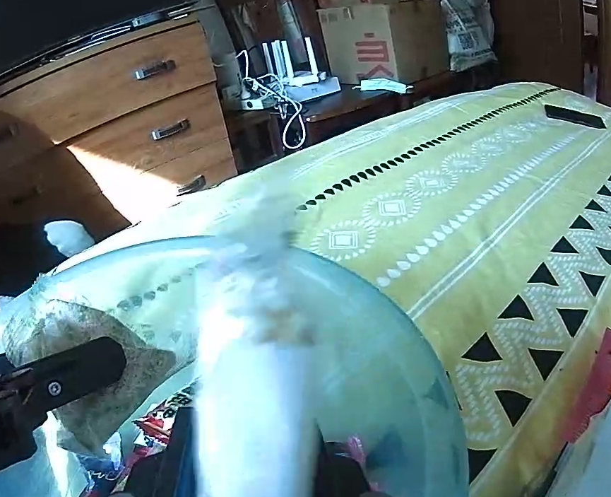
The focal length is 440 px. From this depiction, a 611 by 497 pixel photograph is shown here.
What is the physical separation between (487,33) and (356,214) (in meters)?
2.03

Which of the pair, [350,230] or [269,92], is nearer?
[350,230]

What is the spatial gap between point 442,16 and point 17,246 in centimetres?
170.6

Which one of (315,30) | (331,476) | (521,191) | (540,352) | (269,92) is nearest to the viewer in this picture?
(331,476)

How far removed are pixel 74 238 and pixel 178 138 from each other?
436mm

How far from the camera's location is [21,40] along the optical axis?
0.90 meters

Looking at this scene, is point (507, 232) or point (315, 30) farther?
point (315, 30)

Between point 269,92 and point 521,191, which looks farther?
point 269,92

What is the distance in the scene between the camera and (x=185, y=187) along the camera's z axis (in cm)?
119.1

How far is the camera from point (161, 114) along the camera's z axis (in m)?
1.06

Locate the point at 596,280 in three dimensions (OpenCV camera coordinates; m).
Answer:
(0.337, 0.022, 0.419)

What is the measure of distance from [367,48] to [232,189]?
105.8cm

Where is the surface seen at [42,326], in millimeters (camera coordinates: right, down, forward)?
(-108, 30, 154)

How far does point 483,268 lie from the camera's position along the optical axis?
1.492 feet

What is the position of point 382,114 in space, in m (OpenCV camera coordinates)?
(0.276, -0.469, 1.461)

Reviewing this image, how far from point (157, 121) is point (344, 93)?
0.67 metres

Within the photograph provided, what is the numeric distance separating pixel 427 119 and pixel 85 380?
818mm

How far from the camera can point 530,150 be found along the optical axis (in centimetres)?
69.2

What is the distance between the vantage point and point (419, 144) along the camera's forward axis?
0.72 m

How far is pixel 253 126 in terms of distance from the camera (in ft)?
4.38

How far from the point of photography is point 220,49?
141.4cm

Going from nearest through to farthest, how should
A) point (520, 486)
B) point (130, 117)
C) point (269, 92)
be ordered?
point (520, 486), point (130, 117), point (269, 92)

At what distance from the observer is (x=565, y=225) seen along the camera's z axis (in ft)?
1.66
